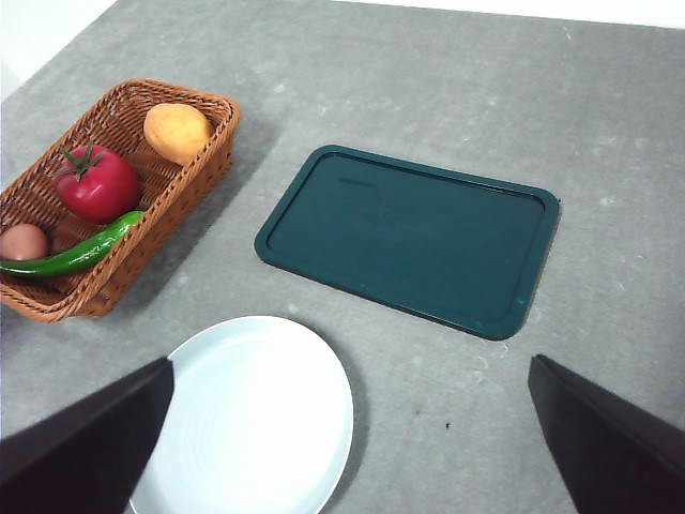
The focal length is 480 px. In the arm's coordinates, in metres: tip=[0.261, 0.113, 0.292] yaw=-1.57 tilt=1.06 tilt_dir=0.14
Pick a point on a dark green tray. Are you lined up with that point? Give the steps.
Dark green tray: at (441, 245)
Going straight down, the gripper lands: below the image
Gap right in the image ≈ 0.029 m
Gap up in the image ≈ 0.234 m
Image right, in the arm's axes = (cos(yaw), sin(yaw)) = (cos(-1.57), sin(-1.57)) = (0.001, -1.000)
Image up, in the arm's axes = (-sin(yaw), cos(yaw)) = (1.000, 0.001)
Move = gap right · image right + gap up · image up = 0.029 · (0.001, -1.000) + 0.234 · (1.000, 0.001) = (0.234, -0.029) m
New position = tip + move = (0.261, 0.113) + (0.234, -0.029) = (0.495, 0.084) m
Length of the move = √(0.234² + (-0.029)²) = 0.236 m
Lined up (within 0.02 m)? 0.236 ≥ 0.02, so no
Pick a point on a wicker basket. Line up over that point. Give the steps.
Wicker basket: at (174, 187)
Going straight down, the gripper lands: below the image
Gap right in the image ≈ -0.217 m
Gap up in the image ≈ 0.290 m
Image right, in the arm's axes = (cos(yaw), sin(yaw)) = (cos(-1.57), sin(-1.57)) = (0.001, -1.000)
Image up, in the arm's axes = (-sin(yaw), cos(yaw)) = (1.000, 0.001)
Move = gap right · image right + gap up · image up = -0.217 · (0.001, -1.000) + 0.290 · (1.000, 0.001) = (0.290, 0.217) m
New position = tip + move = (0.261, 0.113) + (0.290, 0.217) = (0.551, 0.330) m
Length of the move = √(0.290² + 0.217²) = 0.362 m
Lined up to begin with (within 0.02 m)? 0.362 ≥ 0.02, so no
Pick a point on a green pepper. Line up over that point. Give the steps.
Green pepper: at (91, 251)
Going straight down, the gripper lands: below the image
Gap right in the image ≈ -0.307 m
Gap up in the image ≈ 0.244 m
Image right, in the arm's axes = (cos(yaw), sin(yaw)) = (cos(-1.57), sin(-1.57)) = (0.001, -1.000)
Image up, in the arm's axes = (-sin(yaw), cos(yaw)) = (1.000, 0.001)
Move = gap right · image right + gap up · image up = -0.307 · (0.001, -1.000) + 0.244 · (1.000, 0.001) = (0.244, 0.307) m
New position = tip + move = (0.261, 0.113) + (0.244, 0.307) = (0.505, 0.420) m
Length of the move = √(0.244² + 0.307²) = 0.392 m
Lined up to begin with (within 0.02 m)? 0.392 ≥ 0.02, so no
